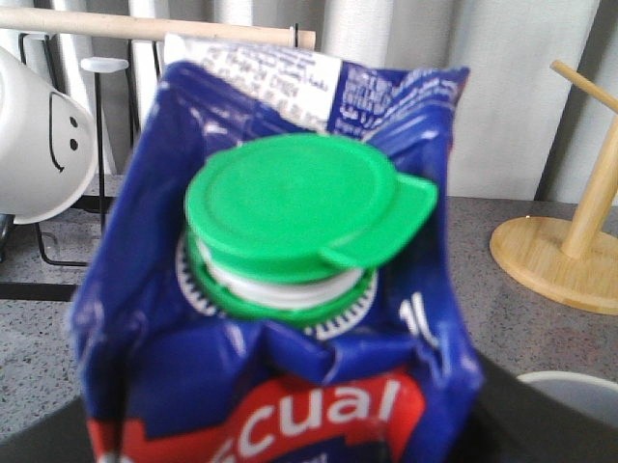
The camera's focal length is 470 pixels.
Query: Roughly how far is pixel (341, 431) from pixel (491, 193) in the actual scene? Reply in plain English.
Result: Going straight from pixel (341, 431) to pixel (491, 193) covers 0.490 metres.
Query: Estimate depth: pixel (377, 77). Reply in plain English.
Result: The z-distance from the camera to pixel (377, 77) is 0.091 metres.
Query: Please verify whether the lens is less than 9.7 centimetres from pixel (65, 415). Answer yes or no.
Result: yes
